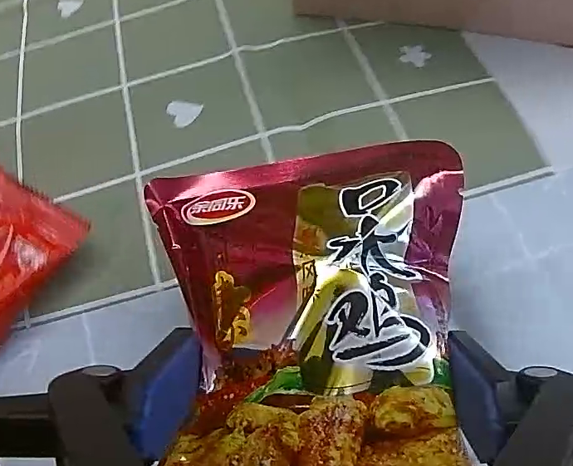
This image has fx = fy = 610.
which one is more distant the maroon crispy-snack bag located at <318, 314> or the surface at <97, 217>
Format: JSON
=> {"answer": "surface at <97, 217>"}
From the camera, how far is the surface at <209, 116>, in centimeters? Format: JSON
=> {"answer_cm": 24.1}
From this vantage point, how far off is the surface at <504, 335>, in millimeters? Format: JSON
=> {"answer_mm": 187}
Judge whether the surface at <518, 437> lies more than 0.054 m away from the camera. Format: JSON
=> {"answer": true}
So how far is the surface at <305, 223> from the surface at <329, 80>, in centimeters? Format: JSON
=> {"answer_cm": 11.7}
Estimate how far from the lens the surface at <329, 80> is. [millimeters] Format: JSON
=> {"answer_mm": 246}
